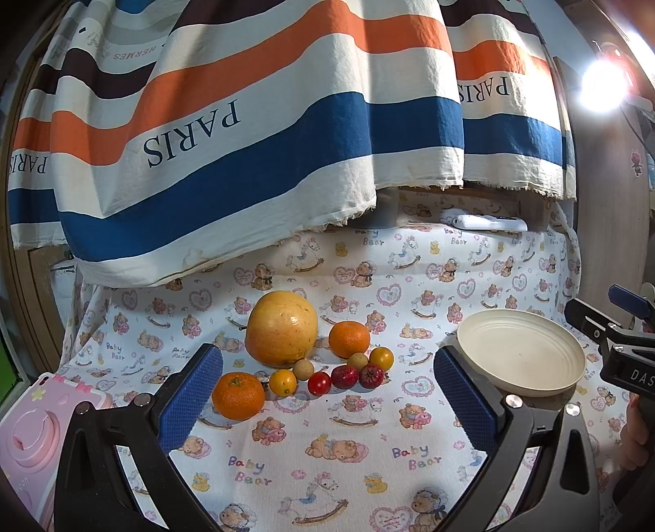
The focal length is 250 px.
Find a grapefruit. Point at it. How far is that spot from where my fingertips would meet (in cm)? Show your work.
Where the fingertips would meet: at (325, 338), depth ~ 13.1 cm
Grapefruit: at (282, 334), depth ~ 24.0 cm
Ahead = object depth - fingertip depth = 24.0 - 13.1 = 10.9 cm
Right of the fingertips ~ -4.3 cm
Down from the fingertips ~ 2.5 cm
Straight-line distance = sqrt(ahead**2 + right**2 + down**2) = sqrt(10.9**2 + (-4.3)**2 + 2.5**2) = 12.0 cm
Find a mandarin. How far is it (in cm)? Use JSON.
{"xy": [238, 396], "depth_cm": 18.9}
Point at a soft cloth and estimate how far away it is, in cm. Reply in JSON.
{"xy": [348, 450], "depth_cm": 16.7}
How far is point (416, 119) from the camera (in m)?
0.24
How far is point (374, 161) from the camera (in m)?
0.27
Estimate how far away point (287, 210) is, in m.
0.24
